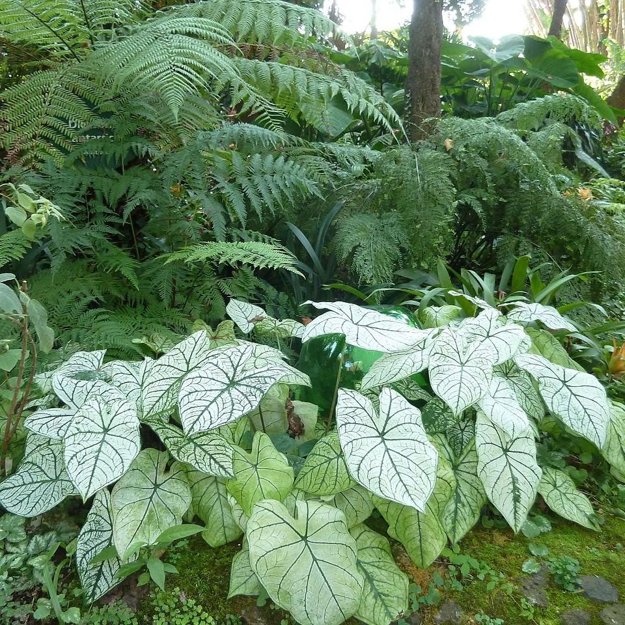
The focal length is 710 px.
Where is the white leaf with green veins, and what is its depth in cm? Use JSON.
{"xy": [362, 327], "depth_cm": 172.5}
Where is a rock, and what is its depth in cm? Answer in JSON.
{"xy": [598, 589], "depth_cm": 162.3}
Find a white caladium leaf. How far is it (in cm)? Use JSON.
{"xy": [225, 389], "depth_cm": 160.8}
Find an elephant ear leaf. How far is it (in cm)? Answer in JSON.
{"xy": [387, 446], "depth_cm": 156.8}
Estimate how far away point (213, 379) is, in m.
1.63
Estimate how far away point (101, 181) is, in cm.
218.1
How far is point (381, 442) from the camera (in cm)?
157.5
